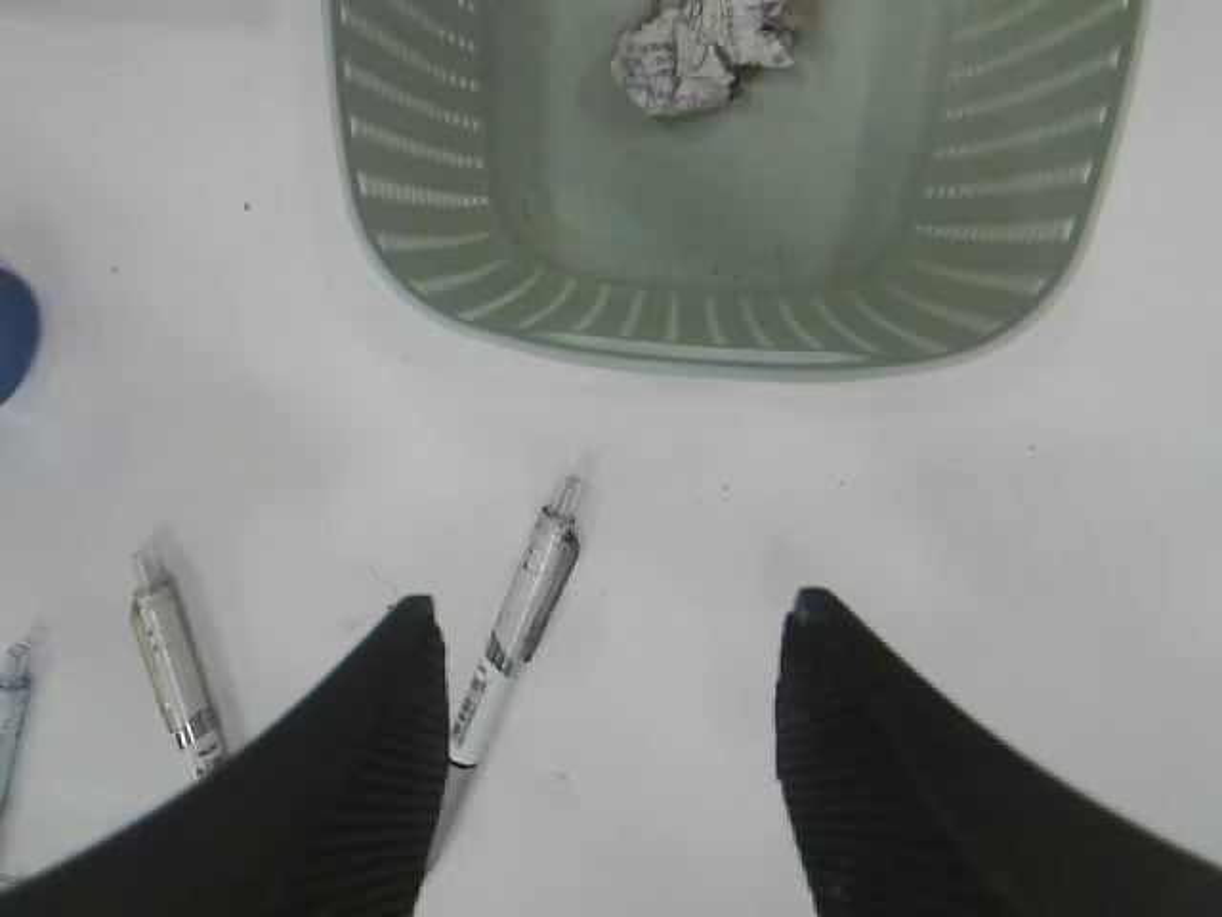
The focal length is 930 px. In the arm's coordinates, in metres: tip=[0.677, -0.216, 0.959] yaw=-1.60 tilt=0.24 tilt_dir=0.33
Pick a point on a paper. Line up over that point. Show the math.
Paper: pixel (680, 62)
Where the gripper would land: (643, 399)
Error right in the picture ≈ 0.010 m
Error up in the picture ≈ 0.092 m
Picture right, in the arm's axes = (cos(yaw), sin(yaw)) = (cos(-1.60), sin(-1.60)) = (-0.029, -1.000)
Picture up, in the arm's axes = (-sin(yaw), cos(yaw)) = (1.000, -0.029)
Move = error right · picture right + error up · picture up = 0.010 · (-0.029, -1.000) + 0.092 · (1.000, -0.029) = (0.092, -0.013) m
Goal = tip + move = (0.677, -0.216) + (0.092, -0.013) = (0.769, -0.229) m
Distance to move = √(0.092² + (-0.013)²) = 0.093 m
Already lined up (within 0.02 m)? 0.093 ≥ 0.02, so no
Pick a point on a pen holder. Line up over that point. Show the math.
Pen holder: pixel (20, 310)
Where the gripper would land: (643, 399)
Error right in the picture ≈ -0.184 m
Error up in the picture ≈ 0.026 m
Picture right, in the arm's axes = (cos(yaw), sin(yaw)) = (cos(-1.60), sin(-1.60)) = (-0.029, -1.000)
Picture up, in the arm's axes = (-sin(yaw), cos(yaw)) = (1.000, -0.029)
Move = error right · picture right + error up · picture up = -0.184 · (-0.029, -1.000) + 0.026 · (1.000, -0.029) = (0.031, 0.183) m
Goal = tip + move = (0.677, -0.216) + (0.031, 0.183) = (0.708, -0.033) m
Distance to move = √(0.031² + 0.183²) = 0.186 m
Already lined up (within 0.02 m)? 0.186 ≥ 0.02, so no
